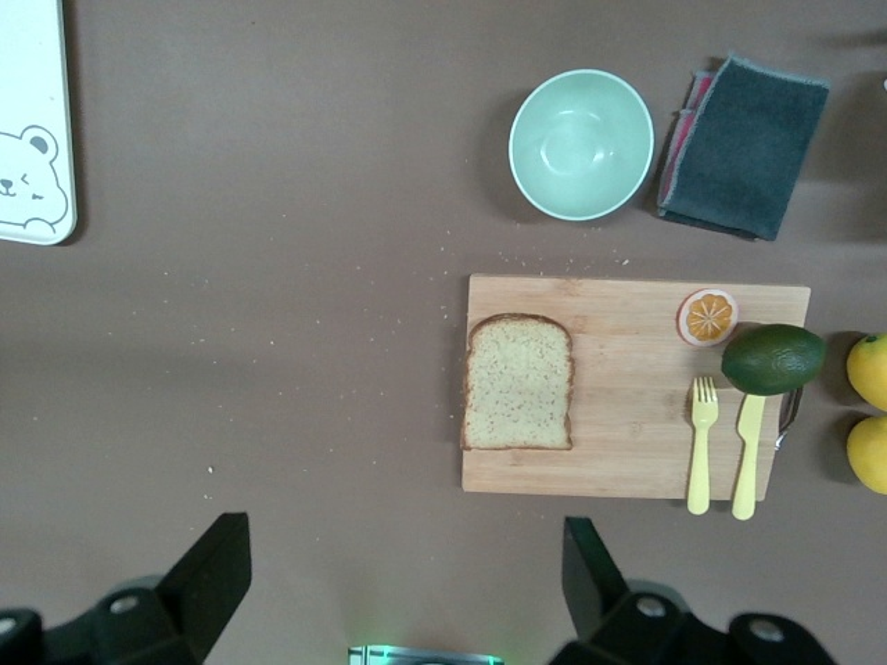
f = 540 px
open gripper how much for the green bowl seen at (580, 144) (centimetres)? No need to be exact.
~12 cm
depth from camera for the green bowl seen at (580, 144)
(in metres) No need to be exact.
~0.48 m
